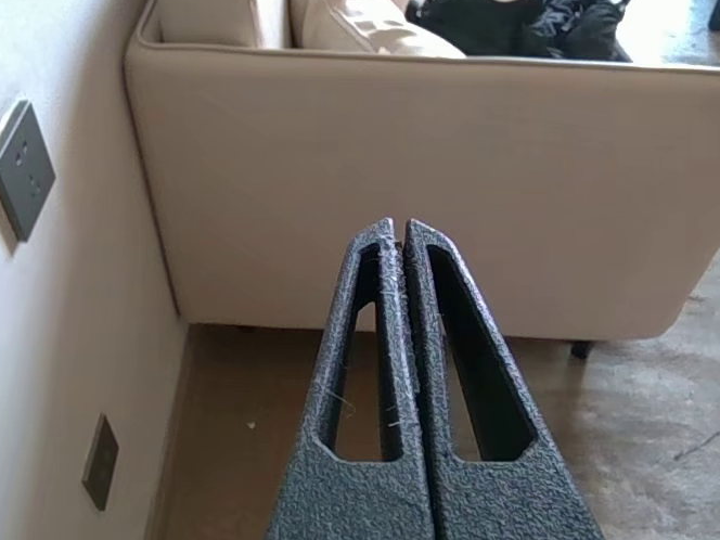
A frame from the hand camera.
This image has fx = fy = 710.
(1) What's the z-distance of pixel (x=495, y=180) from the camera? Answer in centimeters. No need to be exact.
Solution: 96 centimeters
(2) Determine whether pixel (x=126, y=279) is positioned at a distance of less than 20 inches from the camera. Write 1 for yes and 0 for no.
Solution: 0
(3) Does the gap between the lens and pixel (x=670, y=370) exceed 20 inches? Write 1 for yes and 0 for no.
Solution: 1
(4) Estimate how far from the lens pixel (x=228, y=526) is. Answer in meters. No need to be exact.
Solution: 1.14 meters
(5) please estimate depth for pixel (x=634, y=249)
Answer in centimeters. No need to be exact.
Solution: 107 centimeters
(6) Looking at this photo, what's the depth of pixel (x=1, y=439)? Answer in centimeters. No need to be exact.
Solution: 56 centimeters
